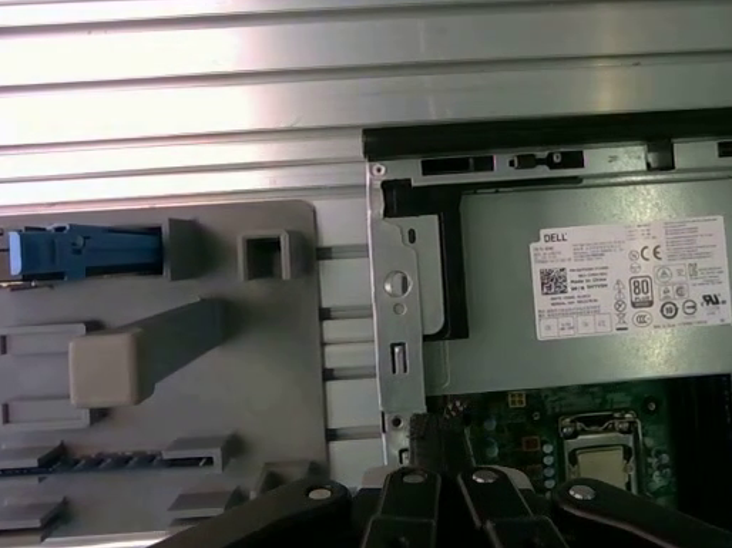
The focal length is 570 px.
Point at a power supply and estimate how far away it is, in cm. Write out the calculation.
Pixel: (590, 299)
Edge pixels: (584, 181), (601, 381)
Size in pixels = sqrt((601 - 584)^2 + (381 - 181)^2) = 201 px
Physical size ≈ 7.7 cm
Distance from the camera = focal length * physical size / size in pixels = 570 * 7.7 / 201 = 21.8 cm
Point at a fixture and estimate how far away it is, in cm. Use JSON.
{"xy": [278, 385], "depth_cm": 36.4}
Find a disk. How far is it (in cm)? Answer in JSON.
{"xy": [79, 252], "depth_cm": 24.4}
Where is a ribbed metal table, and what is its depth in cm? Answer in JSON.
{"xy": [378, 13], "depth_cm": 37.8}
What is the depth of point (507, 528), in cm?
9.0
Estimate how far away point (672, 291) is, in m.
0.217
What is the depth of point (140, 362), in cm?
22.9
